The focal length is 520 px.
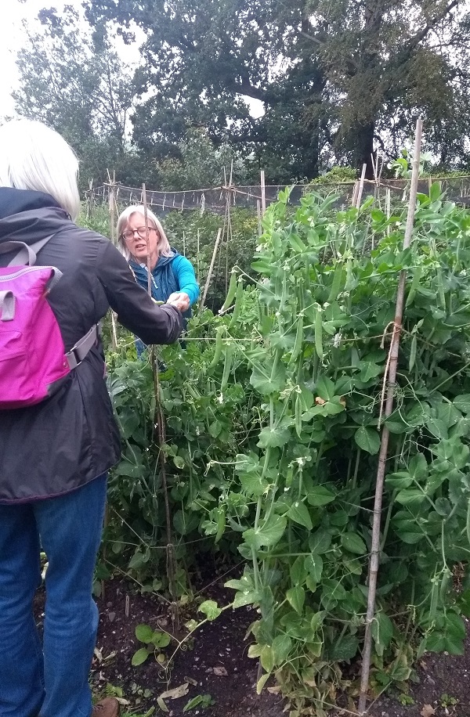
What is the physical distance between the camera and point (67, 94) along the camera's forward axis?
24000 millimetres

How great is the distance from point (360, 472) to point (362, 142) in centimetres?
1932

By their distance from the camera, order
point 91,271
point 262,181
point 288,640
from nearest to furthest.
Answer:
1. point 91,271
2. point 288,640
3. point 262,181

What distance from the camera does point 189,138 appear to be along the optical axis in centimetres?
1872

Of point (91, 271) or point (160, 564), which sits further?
point (160, 564)

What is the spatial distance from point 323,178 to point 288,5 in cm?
1130

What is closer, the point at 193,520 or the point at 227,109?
the point at 193,520

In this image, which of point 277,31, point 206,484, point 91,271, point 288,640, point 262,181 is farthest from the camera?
point 277,31

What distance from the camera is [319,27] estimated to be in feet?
63.5

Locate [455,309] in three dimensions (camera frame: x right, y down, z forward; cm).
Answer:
(58, -13, 136)

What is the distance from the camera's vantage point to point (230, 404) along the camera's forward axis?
207 centimetres

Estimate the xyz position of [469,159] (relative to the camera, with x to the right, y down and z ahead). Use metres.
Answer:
(8.10, -6.88, 17.95)

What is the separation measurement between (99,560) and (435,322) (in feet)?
5.46

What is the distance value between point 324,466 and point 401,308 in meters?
0.56

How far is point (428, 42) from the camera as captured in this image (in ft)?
54.5

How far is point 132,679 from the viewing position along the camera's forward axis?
1948mm

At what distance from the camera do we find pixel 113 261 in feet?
4.48

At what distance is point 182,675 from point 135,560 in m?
0.45

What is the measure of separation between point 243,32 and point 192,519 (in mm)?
23535

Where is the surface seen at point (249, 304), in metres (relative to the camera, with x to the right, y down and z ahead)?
(0.08, -0.30, 2.87)

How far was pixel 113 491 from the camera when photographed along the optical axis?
208cm

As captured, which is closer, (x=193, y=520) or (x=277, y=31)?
(x=193, y=520)

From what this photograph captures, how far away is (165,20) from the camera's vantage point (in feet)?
71.4
